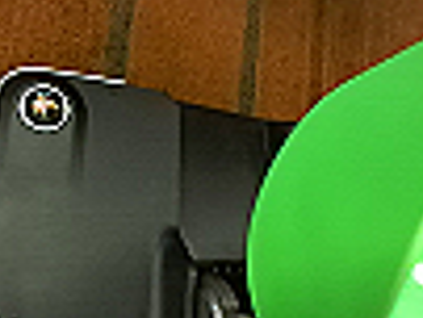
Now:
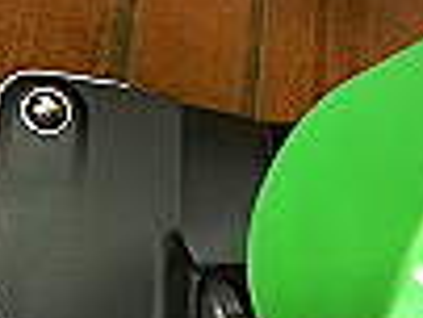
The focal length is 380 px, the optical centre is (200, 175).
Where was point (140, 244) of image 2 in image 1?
[138, 239]
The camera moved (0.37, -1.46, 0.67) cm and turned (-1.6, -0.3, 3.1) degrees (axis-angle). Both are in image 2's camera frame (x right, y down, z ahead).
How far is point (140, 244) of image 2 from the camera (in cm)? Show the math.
Match in image 1: (138, 239)
Lens distortion: small
Corrected for the turn = (138, 239) rotated by (1.6, 0.3, -3.1) degrees = (144, 231)
Shift in y = 231 - 244 = -13 px
Pixels from centre = 231 - 175 = 56 px
Depth = (focal length * move down - pixels from centre * move ahead) / shift = (380 * (-1.46) - 56 * 0.67) / (-13) = (-554.8 - 37.52) / (-13) = -592.32 / (-13) = 45.6 cm
